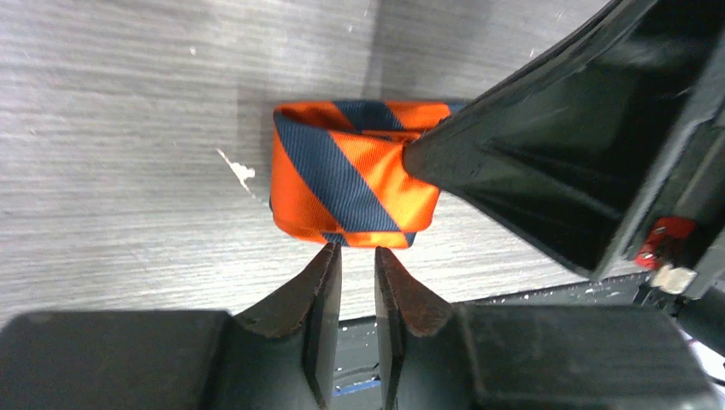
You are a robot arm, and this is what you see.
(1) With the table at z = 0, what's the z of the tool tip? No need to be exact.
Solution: 0.05 m
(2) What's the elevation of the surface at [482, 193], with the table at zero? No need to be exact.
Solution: 0.07 m
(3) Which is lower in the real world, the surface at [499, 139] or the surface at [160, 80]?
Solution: the surface at [160, 80]
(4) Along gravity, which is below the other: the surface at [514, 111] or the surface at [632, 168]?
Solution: the surface at [514, 111]
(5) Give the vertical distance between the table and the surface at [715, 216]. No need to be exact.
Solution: 0.13 m
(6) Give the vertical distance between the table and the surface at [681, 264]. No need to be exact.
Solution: 0.13 m
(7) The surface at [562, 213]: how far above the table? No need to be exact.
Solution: 0.09 m
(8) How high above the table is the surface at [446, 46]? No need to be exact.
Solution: 0.00 m
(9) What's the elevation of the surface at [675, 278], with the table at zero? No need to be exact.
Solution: 0.13 m
